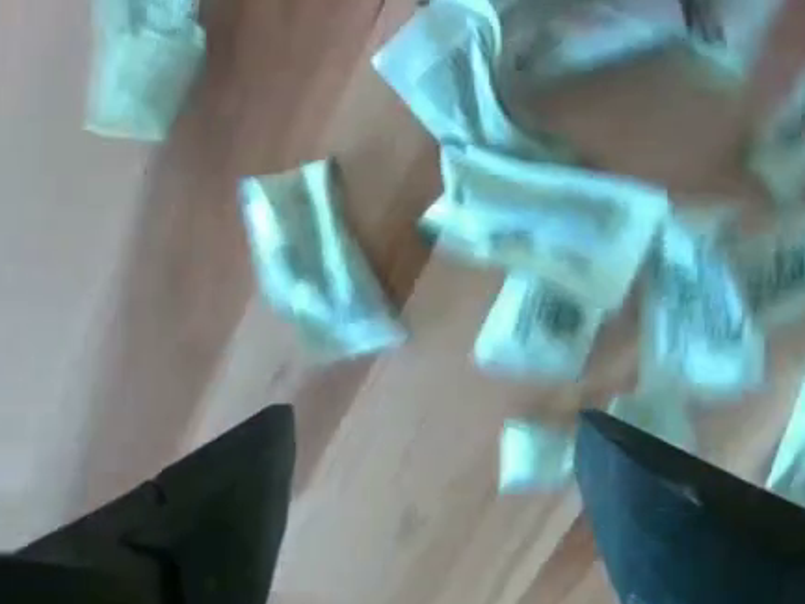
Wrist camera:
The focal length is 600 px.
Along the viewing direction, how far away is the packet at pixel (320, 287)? Its depth is about 7.3 inches.
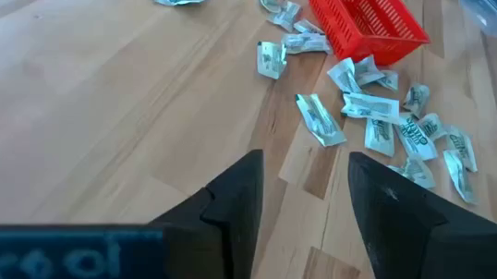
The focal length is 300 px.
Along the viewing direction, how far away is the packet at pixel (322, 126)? Its depth is about 11.7 inches.
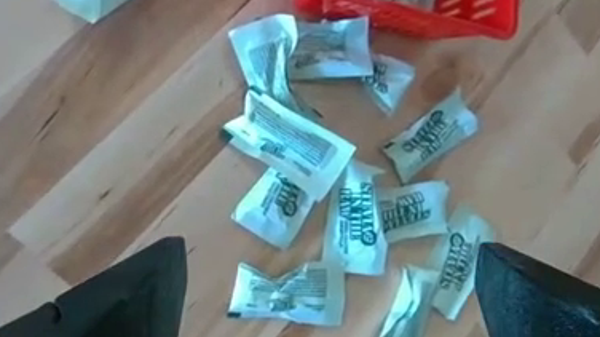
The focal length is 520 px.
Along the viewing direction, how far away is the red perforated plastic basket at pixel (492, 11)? Its depth is about 10.5 inches.
